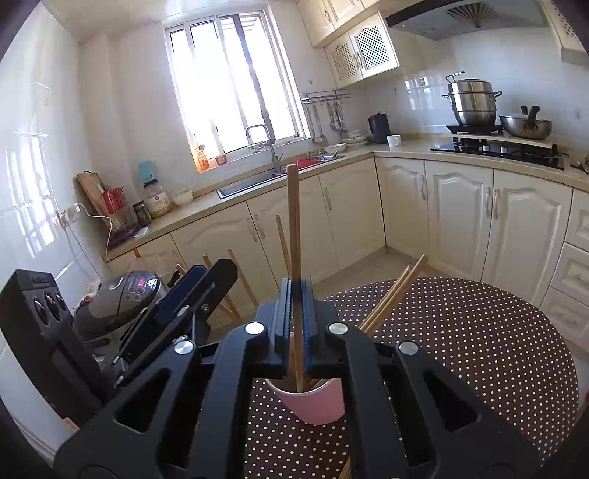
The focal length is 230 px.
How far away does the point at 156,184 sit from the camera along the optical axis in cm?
137.0

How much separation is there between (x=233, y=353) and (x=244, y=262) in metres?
1.172

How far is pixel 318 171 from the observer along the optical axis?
1.244 metres

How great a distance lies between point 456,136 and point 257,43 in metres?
1.783

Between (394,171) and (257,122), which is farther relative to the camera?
(257,122)

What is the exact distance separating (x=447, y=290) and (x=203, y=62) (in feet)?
6.880

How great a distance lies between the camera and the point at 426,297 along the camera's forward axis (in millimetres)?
349

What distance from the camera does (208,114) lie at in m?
1.520

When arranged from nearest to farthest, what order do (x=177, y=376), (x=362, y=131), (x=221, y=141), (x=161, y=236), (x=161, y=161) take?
(x=177, y=376), (x=161, y=236), (x=161, y=161), (x=221, y=141), (x=362, y=131)

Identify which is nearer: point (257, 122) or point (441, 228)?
point (441, 228)

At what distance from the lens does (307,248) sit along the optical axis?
133.2 centimetres

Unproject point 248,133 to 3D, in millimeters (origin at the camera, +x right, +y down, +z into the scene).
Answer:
(-369, -743, 1644)

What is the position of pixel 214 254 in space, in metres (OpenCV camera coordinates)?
(-0.423, 0.126, 1.129)

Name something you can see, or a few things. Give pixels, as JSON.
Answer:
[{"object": "single chopstick", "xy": [293, 221]}]

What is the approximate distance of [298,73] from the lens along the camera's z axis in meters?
1.590

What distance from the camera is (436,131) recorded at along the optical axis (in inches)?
53.37

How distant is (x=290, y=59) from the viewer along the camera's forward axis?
153.2cm

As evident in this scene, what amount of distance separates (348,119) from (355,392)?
209.4cm
